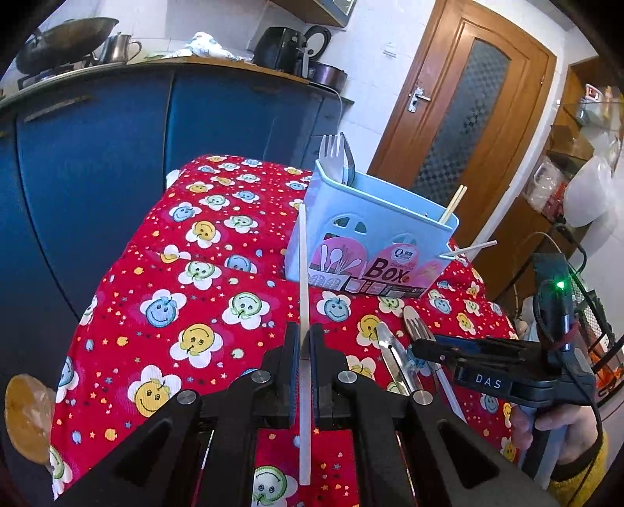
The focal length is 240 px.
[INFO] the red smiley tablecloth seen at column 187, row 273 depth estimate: 0.207 m.
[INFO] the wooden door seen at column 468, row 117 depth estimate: 0.976 m.
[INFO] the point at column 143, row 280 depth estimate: 0.182 m.
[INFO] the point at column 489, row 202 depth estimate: 1.170 m.
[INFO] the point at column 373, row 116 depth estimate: 1.265 m.
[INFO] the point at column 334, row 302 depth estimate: 0.236 m.
